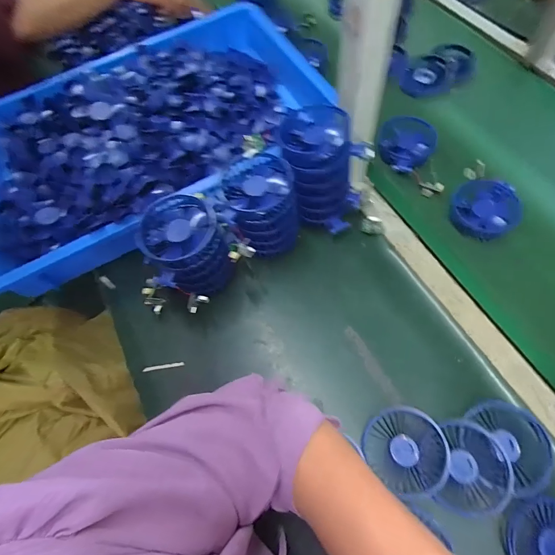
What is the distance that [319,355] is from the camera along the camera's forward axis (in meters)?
0.47

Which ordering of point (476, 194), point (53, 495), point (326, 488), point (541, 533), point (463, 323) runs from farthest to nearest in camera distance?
1. point (476, 194)
2. point (463, 323)
3. point (541, 533)
4. point (326, 488)
5. point (53, 495)

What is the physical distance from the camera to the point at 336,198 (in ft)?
1.57

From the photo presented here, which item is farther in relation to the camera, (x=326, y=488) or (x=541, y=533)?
(x=541, y=533)

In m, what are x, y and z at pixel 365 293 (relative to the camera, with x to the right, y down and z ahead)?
(0.121, 0.022, 0.483)

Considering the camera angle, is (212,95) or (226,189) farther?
(212,95)

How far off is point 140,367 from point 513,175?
62.2 centimetres

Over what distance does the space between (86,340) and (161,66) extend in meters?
0.79

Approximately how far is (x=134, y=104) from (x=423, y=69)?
0.51 meters

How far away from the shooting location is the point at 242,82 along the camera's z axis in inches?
24.02

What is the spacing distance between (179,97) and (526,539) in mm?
694

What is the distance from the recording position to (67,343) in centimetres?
96.6

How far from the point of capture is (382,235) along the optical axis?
50.3cm

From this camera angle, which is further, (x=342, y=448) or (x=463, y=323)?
(x=463, y=323)

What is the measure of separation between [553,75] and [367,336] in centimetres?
58.7

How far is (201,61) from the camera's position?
2.004ft

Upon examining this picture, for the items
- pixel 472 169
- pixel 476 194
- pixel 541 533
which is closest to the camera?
pixel 541 533

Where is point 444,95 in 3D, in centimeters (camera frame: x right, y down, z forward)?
(28.8, -31.4, 60.6)

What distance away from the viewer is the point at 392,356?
441 millimetres

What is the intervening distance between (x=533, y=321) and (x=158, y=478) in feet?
1.59

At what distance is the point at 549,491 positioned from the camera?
35.6 cm

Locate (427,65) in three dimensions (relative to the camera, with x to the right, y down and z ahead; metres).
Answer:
(0.272, -0.386, 0.638)

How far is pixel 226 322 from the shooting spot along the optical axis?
18.86 inches
